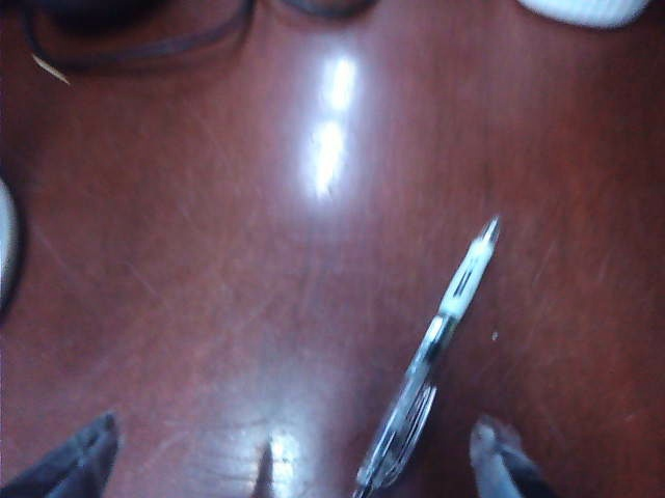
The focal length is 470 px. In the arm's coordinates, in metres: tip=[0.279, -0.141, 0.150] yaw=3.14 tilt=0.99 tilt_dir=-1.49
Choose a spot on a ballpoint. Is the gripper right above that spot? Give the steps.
Ballpoint: at (431, 357)
Going straight down, the gripper lands at: (347, 468)
Error right in the picture ≈ 0.036 m
Error up in the picture ≈ 0.045 m
Picture right, in the arm's axes = (cos(yaw), sin(yaw)) = (cos(3.14), sin(3.14)) = (-1.000, 0.002)
Picture up, in the arm's axes = (-sin(yaw), cos(yaw)) = (-0.002, -1.000)
Move = error right × picture right + error up × picture up = 0.036 × (-1.000, 0.002) + 0.045 × (-0.002, -1.000) = (-0.036, -0.045) m
Goal = tip + move = (0.279, -0.141) + (-0.036, -0.045) = (0.243, -0.186) m
Distance to move = √((-0.036)² + (-0.045)²) = 0.058 m
Lined up (within 0.02 m)? 0.058 ≥ 0.02, so no
